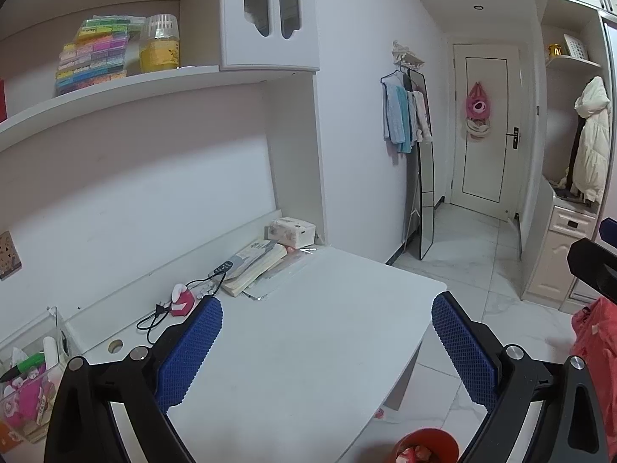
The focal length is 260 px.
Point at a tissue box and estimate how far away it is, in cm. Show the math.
Pixel: (292, 230)
Endpoints: (267, 226), (315, 239)
Span in pixels = sqrt((315 - 267)^2 + (239 - 226)^2) = 50 px
Actual span: about 15.8 cm
Distance from the camera = focal length * actual span / span in pixels = 260 * 15.8 / 50 = 82.2 cm
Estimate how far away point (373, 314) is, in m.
0.56
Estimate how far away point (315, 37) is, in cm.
55.4
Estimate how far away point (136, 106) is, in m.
0.45
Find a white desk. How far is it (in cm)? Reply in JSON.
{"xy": [292, 345], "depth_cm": 49.6}
